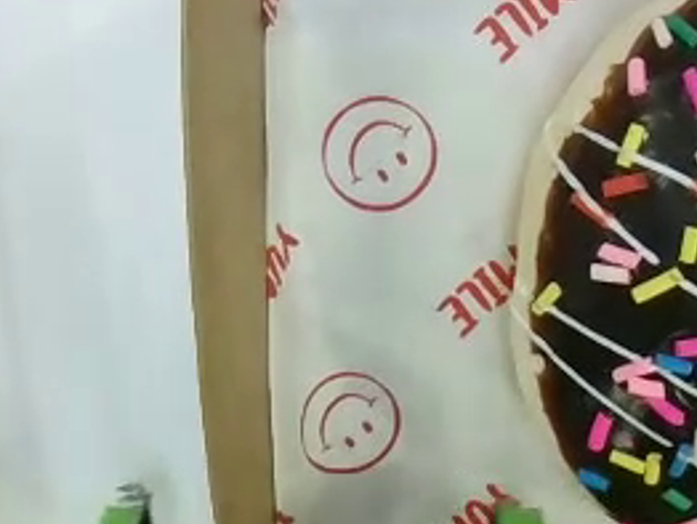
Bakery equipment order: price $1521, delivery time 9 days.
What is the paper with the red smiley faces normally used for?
Lining or wrapping food
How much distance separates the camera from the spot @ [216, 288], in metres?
That's 0.133 m.
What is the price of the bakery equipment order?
The bakery equipment order is priced at $1521.
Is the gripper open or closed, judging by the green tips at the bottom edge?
The gripper is open, with its green tips spread well apart.
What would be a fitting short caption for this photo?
Chocolate-iced donut on smiley-face paper
